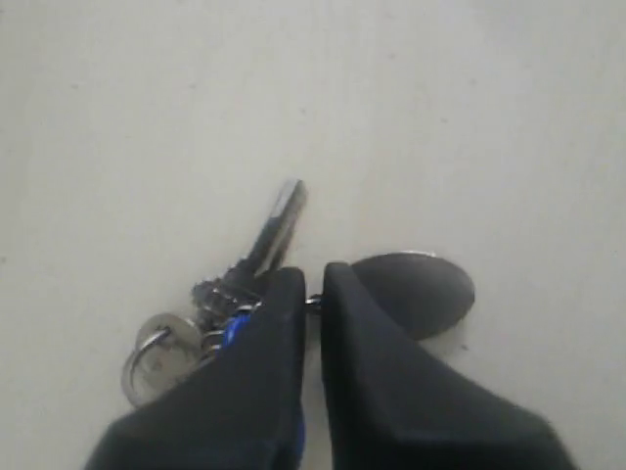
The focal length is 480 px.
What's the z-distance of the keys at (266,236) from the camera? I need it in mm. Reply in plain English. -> The camera is separated from the keys at (266,236) by 133 millimetres.
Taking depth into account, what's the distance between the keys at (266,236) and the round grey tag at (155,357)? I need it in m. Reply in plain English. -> The Euclidean distance from the keys at (266,236) to the round grey tag at (155,357) measures 0.044 metres.
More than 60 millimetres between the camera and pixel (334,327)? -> Yes
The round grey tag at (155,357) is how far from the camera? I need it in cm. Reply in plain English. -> The estimated depth of the round grey tag at (155,357) from the camera is 12.9 centimetres.
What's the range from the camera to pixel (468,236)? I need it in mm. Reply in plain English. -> In this image, the depth of pixel (468,236) is roughly 127 millimetres.
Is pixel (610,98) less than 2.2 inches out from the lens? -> No
